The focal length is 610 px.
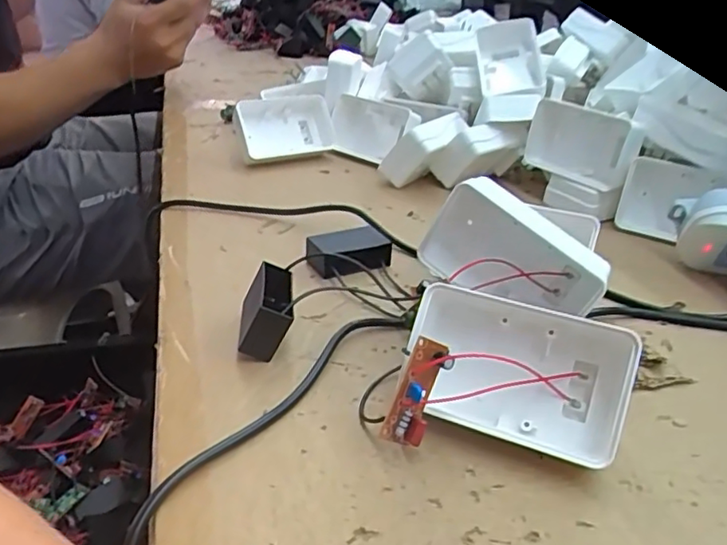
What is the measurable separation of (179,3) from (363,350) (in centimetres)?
60.3

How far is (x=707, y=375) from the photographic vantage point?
1.028 feet

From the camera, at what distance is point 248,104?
1.914 feet

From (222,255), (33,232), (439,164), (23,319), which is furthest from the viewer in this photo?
(23,319)

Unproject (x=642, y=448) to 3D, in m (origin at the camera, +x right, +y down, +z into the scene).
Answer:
(0.119, 0.075, 0.260)

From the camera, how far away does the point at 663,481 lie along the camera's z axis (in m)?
0.245

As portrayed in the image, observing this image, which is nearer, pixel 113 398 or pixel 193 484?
pixel 193 484

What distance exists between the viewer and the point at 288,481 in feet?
0.784

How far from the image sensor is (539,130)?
0.514m

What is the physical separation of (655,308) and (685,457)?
0.123 meters

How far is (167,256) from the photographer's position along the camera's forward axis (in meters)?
0.402

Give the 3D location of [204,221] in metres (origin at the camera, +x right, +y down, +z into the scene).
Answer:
(-0.121, -0.039, 0.464)

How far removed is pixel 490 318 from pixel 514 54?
383 mm

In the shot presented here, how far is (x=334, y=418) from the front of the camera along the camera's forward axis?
0.890 ft

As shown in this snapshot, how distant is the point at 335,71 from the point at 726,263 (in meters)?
0.399

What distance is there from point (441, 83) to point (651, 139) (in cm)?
21.2

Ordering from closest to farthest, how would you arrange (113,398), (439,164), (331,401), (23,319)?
(331,401) → (439,164) → (113,398) → (23,319)

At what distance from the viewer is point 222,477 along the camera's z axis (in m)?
0.238

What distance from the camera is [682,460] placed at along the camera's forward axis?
0.256 metres

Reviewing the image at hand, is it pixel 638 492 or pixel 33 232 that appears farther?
pixel 33 232

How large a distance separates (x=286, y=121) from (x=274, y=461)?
425mm

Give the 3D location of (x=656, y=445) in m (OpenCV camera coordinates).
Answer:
(0.126, 0.074, 0.263)

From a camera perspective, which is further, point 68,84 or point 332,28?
point 332,28
